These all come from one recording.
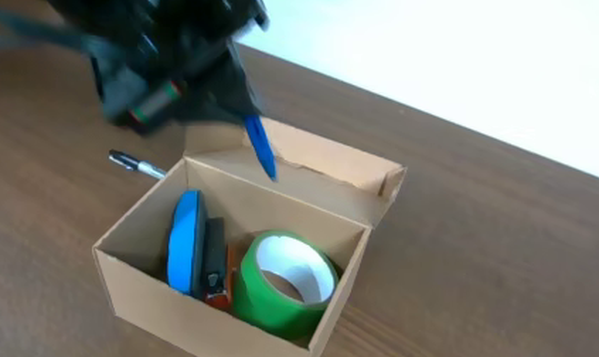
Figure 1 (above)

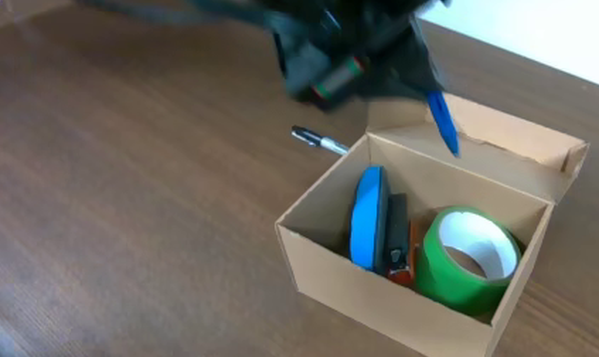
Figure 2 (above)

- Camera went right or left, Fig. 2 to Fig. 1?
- Right
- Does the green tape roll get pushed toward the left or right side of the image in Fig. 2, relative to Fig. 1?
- Right
